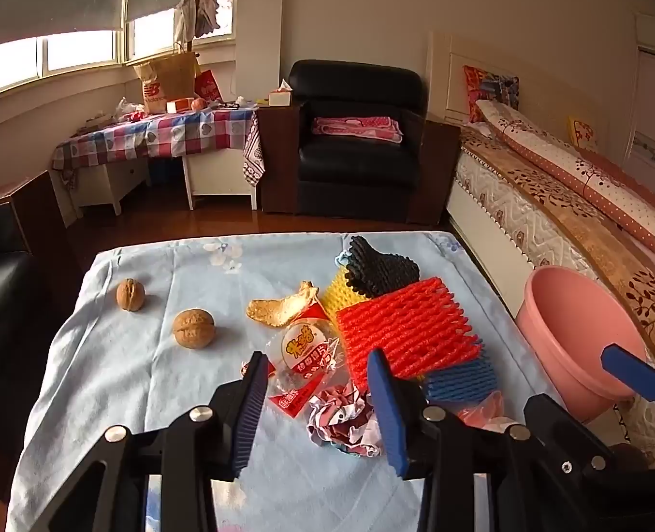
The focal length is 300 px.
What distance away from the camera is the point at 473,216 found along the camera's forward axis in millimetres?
1171

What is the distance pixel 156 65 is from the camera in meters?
1.162

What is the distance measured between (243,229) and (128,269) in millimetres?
1075

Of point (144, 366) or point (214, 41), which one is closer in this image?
point (144, 366)

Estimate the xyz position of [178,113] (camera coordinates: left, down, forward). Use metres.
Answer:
(0.734, -0.776, 1.215)

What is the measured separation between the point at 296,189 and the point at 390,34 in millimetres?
1259

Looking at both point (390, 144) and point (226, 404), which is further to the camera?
point (390, 144)

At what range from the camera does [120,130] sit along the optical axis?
1139 millimetres

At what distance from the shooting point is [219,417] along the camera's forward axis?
0.246ft

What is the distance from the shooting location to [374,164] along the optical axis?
50.63 inches

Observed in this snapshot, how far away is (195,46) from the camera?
1.437 m

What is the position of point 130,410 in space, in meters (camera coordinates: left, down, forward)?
(0.164, 0.119, 0.186)

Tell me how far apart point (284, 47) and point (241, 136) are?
33.19 inches

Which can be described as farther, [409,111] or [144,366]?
[409,111]

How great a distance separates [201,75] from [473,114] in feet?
5.671

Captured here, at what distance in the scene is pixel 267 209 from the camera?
1.445m

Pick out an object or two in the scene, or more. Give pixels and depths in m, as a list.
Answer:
- crumpled paper (345, 419): 0.172 m
- walnuts (193, 327): 0.233 m
- cloth (122, 373): 0.211 m

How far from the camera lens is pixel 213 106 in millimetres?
1325
